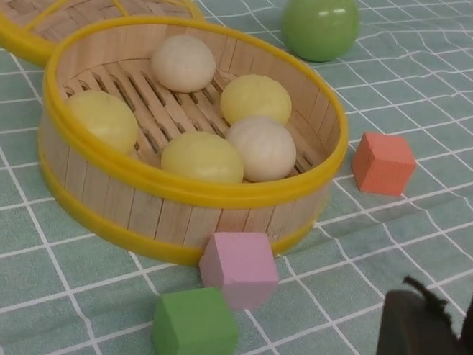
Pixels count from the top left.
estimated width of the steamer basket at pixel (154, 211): 203 millimeters
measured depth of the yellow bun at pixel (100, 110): 421 millimeters
